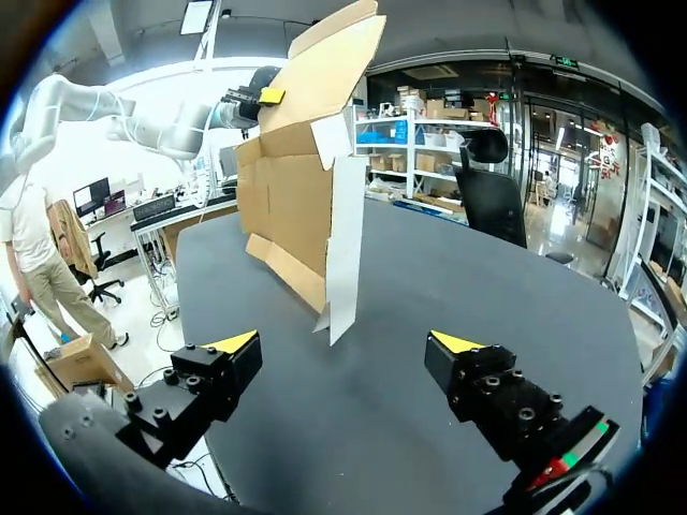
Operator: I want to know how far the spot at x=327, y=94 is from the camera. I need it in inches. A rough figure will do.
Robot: Roughly 7 in from the viewpoint.
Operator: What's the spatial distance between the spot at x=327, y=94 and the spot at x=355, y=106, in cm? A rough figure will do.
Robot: ~398 cm
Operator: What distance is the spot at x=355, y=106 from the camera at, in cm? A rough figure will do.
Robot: I'd estimate 328 cm.
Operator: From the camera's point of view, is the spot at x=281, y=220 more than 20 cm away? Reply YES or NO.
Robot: YES
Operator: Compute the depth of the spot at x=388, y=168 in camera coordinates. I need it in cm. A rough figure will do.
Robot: 318 cm or so.
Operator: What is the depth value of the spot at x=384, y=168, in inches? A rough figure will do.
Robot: The camera is 126 in from the spot at x=384, y=168.
